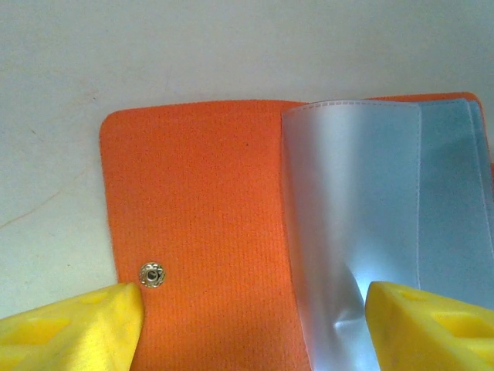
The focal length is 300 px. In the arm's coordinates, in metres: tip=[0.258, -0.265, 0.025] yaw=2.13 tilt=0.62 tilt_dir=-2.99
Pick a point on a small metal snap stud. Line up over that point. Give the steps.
Small metal snap stud: at (151, 273)
Where the gripper would land: (249, 295)
Offset right in the picture ≈ -0.031 m
Offset up in the picture ≈ 0.007 m
Picture right, in the arm's axes = (cos(yaw), sin(yaw)) = (cos(2.13), sin(2.13)) = (-0.531, 0.848)
Picture up, in the arm's axes = (-sin(yaw), cos(yaw)) = (-0.848, -0.531)
Move = offset right × picture right + offset up × picture up = -0.031 × (-0.531, 0.848) + 0.007 × (-0.848, -0.531) = (0.011, -0.030) m
Goal = tip + move = (0.258, -0.265) + (0.011, -0.030) = (0.269, -0.295) m
Distance to move = √(0.011² + (-0.030)²) = 0.032 m
Lined up before the move (within 0.02 m)? 0.032 ≥ 0.02, so no
